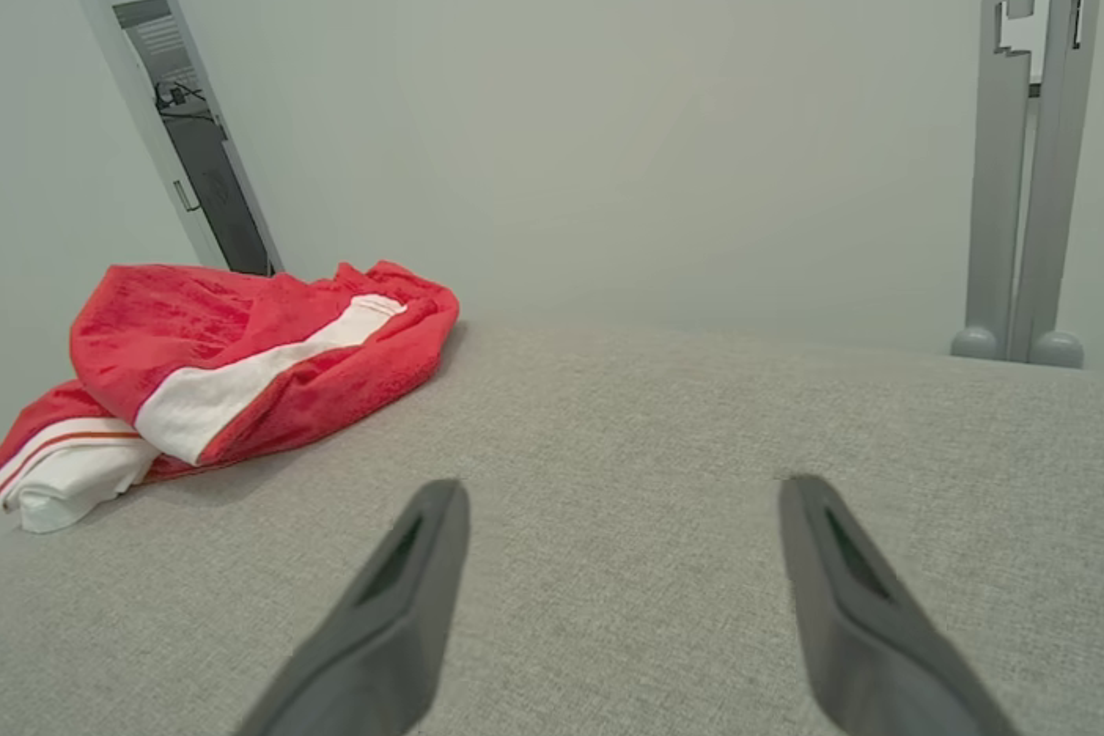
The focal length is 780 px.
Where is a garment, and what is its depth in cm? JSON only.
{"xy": [249, 329], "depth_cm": 50.8}
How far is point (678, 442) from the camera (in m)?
0.371
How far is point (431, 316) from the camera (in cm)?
54.6
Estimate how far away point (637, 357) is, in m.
0.474
